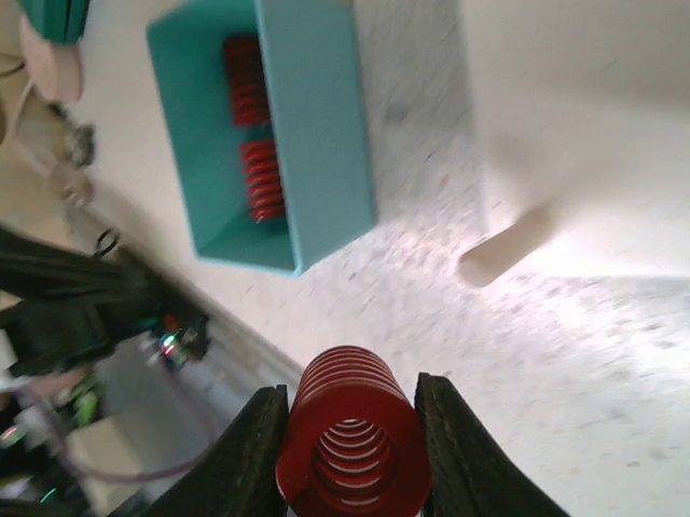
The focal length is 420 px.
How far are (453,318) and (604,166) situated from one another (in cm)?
11.1

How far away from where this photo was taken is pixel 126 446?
80.6 cm

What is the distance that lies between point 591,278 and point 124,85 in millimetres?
455

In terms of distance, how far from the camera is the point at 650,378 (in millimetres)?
180

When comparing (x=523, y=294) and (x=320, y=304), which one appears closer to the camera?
(x=523, y=294)

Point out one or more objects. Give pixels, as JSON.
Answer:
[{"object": "large spring", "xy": [350, 420]}]

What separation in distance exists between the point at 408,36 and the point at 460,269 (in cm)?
12.4

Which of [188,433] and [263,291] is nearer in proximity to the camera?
[263,291]

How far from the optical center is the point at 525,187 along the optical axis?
0.193 metres

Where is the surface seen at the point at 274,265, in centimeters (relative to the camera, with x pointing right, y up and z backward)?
(-3.7, -0.5, -22.9)

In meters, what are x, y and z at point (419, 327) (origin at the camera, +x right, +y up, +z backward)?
(0.049, -0.044, -0.261)

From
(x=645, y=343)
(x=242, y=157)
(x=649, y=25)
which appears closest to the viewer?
(x=649, y=25)

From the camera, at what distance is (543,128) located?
18.1 cm

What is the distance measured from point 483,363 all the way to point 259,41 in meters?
0.237

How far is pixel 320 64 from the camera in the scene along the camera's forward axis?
0.694ft

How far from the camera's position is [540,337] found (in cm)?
21.0

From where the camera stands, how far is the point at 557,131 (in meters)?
0.177

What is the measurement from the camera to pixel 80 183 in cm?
58.0
